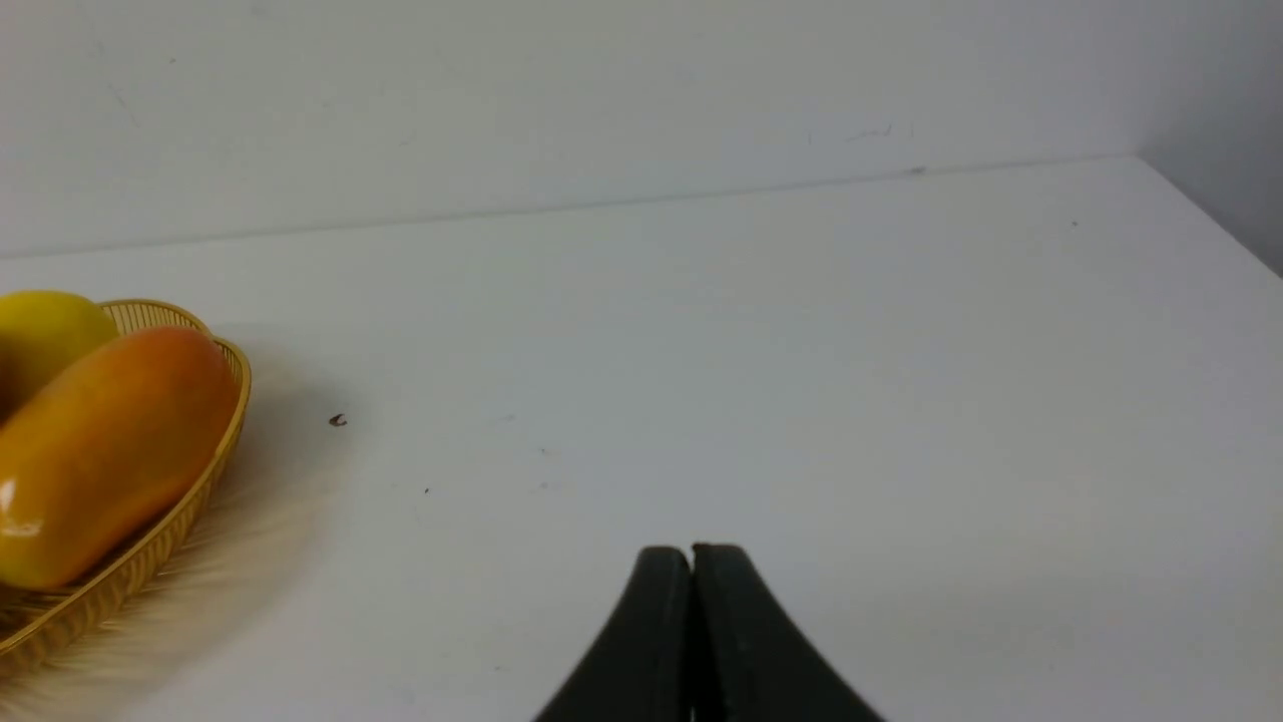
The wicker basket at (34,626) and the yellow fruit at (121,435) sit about 7 centimetres from each other.
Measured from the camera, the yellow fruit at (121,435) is 33 centimetres away.
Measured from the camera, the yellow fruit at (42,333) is 39 centimetres away.
